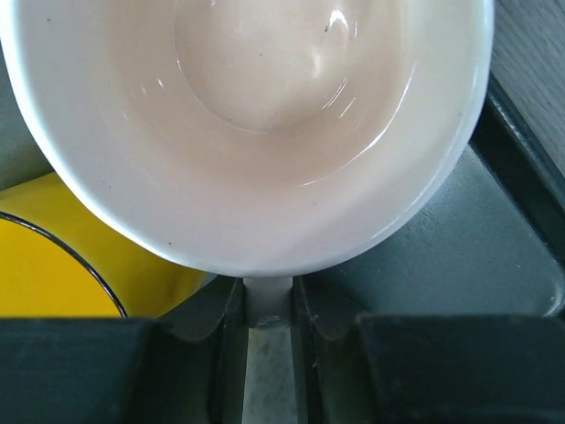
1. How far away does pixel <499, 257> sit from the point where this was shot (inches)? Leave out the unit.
6.5
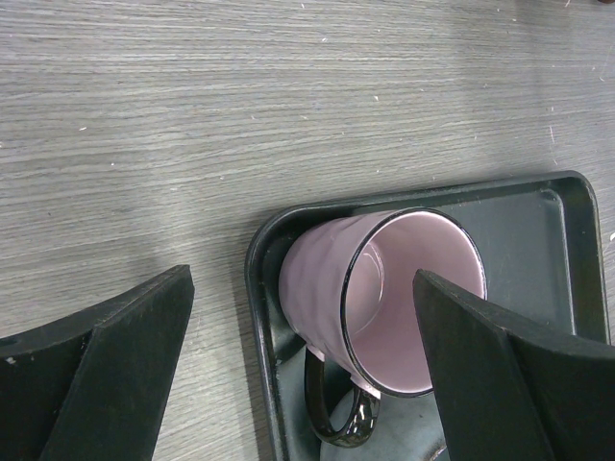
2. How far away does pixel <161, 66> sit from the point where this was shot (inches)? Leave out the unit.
8.2
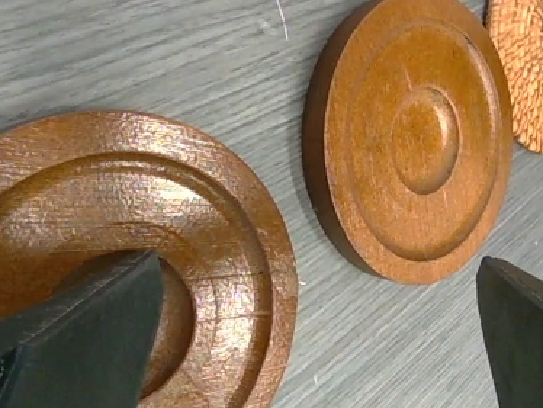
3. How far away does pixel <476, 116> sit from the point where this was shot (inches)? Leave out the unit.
8.9
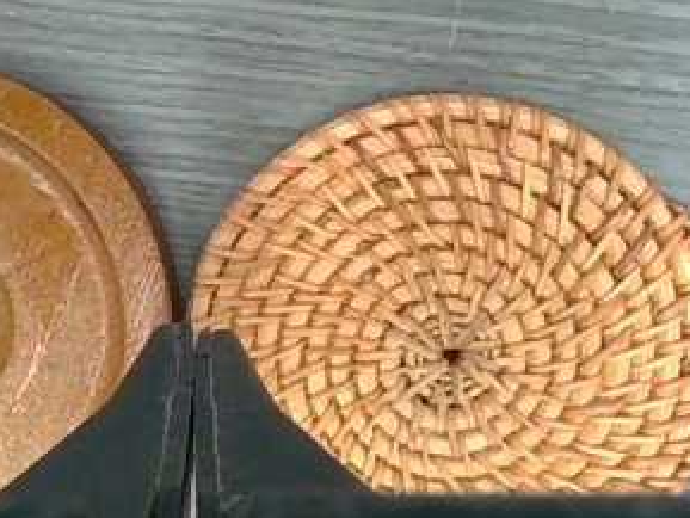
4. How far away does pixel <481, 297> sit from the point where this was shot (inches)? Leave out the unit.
7.5
